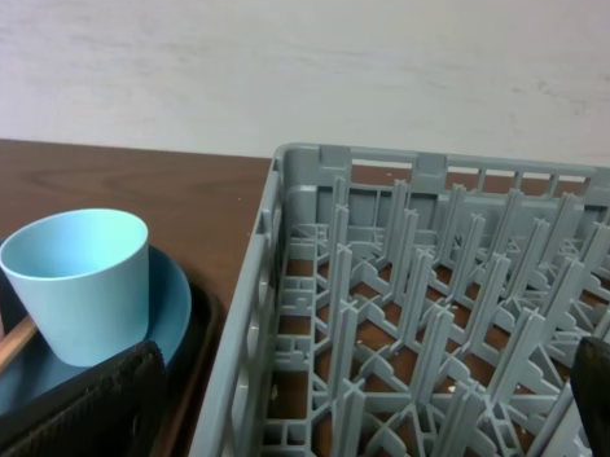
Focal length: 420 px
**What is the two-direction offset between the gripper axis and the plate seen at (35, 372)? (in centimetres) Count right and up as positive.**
-20.6, -12.5

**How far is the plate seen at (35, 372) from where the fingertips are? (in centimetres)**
27.2

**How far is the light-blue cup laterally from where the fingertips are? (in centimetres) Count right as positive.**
-19.2

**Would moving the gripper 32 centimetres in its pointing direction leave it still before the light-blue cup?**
no

